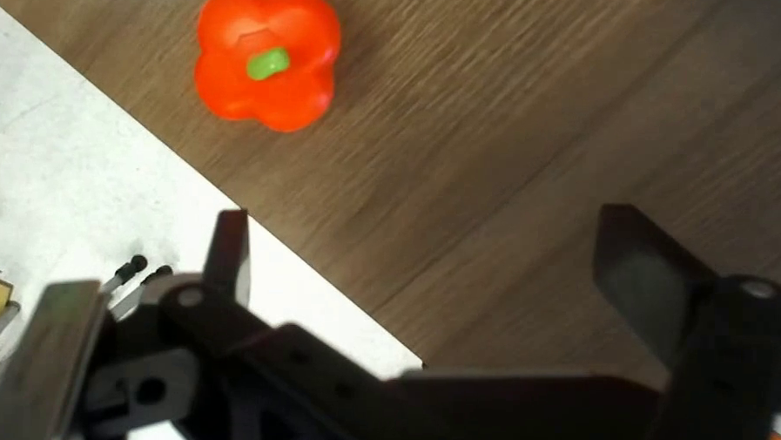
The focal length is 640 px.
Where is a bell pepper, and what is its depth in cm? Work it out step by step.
Location: (280, 43)
Edge pixels: (200, 53), (335, 61)
Size in the image = √((335 − 200)² + (61 − 53)²) = 135 px
Real size ≈ 4.6 cm
Distance = focal length × real size / size in the image = 640 × 4.6 / 135 = 21.8 cm
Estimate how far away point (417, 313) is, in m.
0.289
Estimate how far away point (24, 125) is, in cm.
109.2
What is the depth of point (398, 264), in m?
0.281
